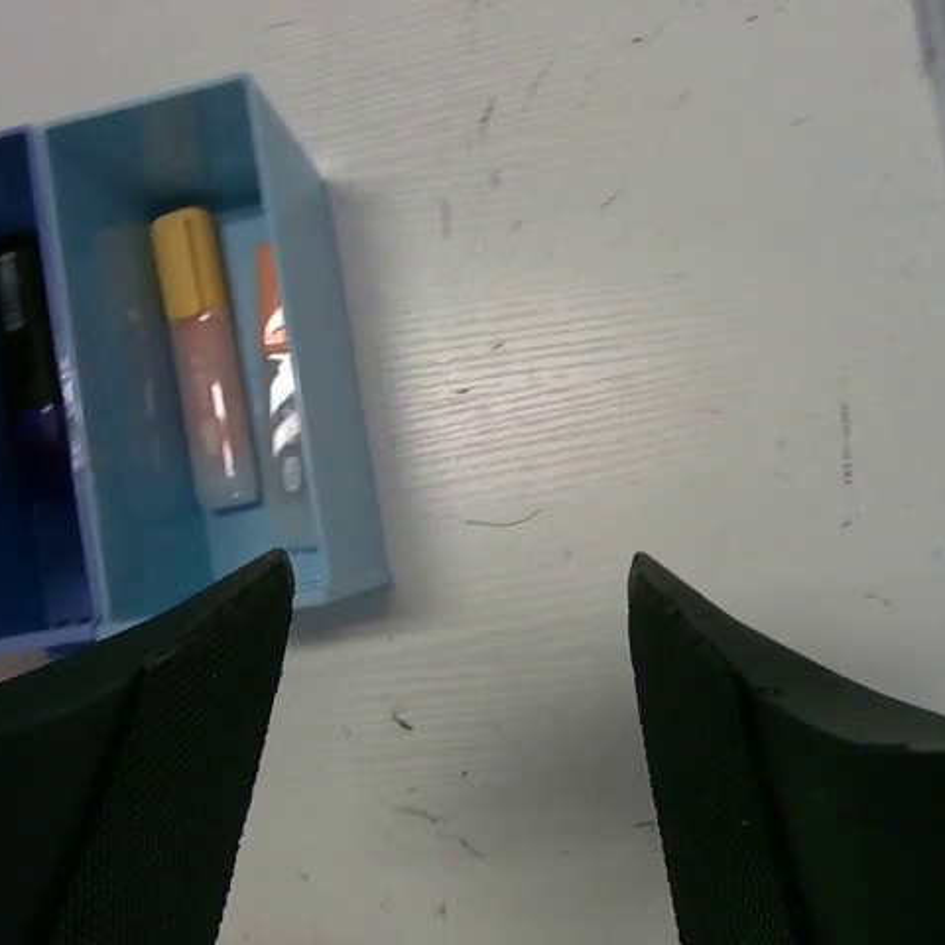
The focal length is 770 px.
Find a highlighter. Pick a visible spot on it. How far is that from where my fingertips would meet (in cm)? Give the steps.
Where the fingertips would meet: at (457, 570), depth ≈ 14.9 cm
Highlighter: at (186, 247), depth ≈ 29.3 cm
Ahead = object depth - fingertip depth = 29.3 - 14.9 = 14.4 cm
Right of the fingertips ≈ -11.0 cm
Down from the fingertips ≈ -10.7 cm
Total distance = √(ahead² + right² + down²) = √(14.4² + (-11.0)² + (-10.7)²) = 21.0 cm
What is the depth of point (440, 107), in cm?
30.5
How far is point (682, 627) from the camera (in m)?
0.109
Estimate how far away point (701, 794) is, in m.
0.099
